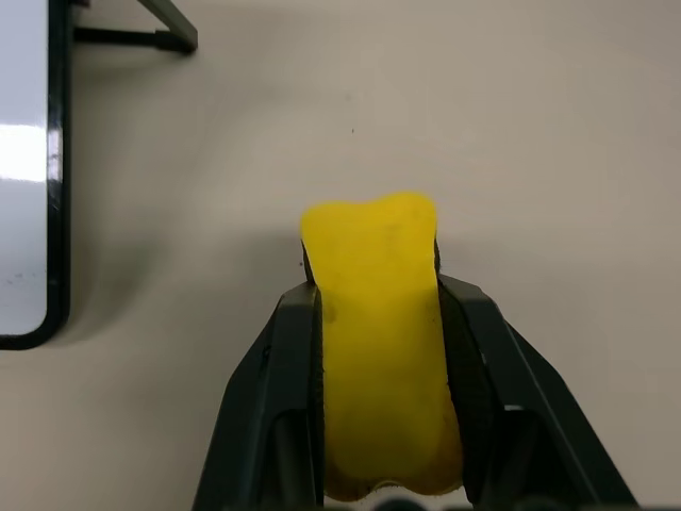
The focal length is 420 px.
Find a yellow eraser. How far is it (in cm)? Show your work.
Location: (377, 319)
Opposite edges: (368, 201), (395, 484)
Size in the image = √((395 − 368)² + (484 − 201)²) = 284 px
Physical size ≈ 6.4 cm
Depth = focal length × physical size ÷ size in the image = 420 × 6.4 ÷ 284 = 9.5 cm
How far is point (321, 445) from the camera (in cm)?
7.0
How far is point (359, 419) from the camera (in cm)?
8.0
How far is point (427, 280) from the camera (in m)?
0.093
